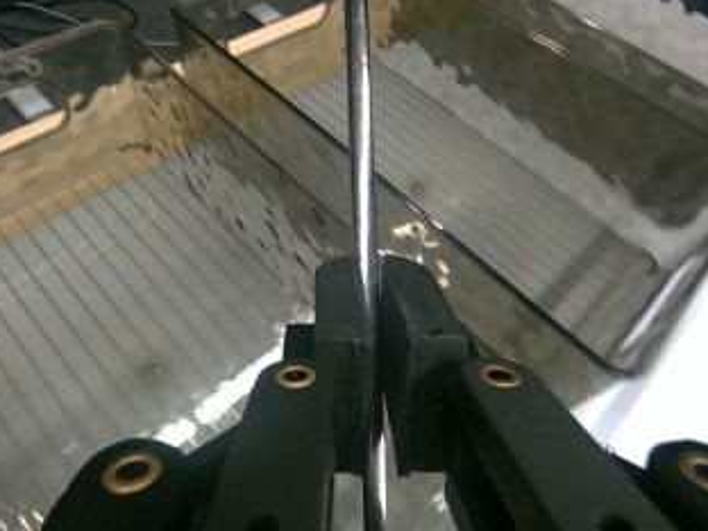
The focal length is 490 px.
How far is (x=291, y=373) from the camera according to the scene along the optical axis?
7.3 cm

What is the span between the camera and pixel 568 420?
63 millimetres

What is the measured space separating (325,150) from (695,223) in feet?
0.656

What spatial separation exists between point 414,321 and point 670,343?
24.8 centimetres

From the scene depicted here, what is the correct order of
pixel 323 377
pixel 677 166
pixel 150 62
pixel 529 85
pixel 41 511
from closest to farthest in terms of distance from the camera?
pixel 323 377, pixel 41 511, pixel 150 62, pixel 677 166, pixel 529 85

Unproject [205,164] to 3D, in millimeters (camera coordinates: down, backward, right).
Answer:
(-50, -238, -73)

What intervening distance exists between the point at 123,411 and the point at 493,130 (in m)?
0.271

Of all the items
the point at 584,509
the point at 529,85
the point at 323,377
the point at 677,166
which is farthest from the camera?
the point at 529,85

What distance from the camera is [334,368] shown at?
79mm

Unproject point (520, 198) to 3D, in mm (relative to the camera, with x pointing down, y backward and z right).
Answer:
(-41, -306, 101)

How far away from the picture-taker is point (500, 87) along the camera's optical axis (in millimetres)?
308

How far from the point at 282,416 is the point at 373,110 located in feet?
0.963

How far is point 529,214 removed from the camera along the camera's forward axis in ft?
0.983

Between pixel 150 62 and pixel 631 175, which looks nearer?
pixel 150 62

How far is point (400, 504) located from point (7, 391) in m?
0.170

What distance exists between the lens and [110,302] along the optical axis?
0.226 m

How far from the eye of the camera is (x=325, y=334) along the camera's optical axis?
0.080 meters

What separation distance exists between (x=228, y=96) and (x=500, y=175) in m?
0.172

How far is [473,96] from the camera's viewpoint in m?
0.324

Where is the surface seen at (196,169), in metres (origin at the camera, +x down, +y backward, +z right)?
(-0.050, -0.248, -0.081)

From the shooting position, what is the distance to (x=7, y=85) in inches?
8.08

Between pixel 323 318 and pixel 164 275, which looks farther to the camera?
pixel 164 275
